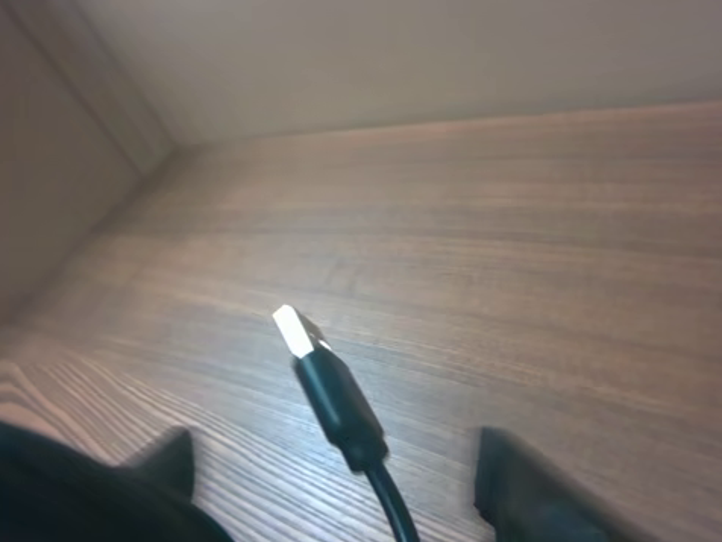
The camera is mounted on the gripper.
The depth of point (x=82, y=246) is 0.924 m.
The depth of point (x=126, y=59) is 0.947 m.
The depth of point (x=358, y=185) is 0.693 m.
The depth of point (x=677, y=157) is 0.506 m.
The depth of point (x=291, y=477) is 0.420 m.
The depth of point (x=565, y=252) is 0.476 m.
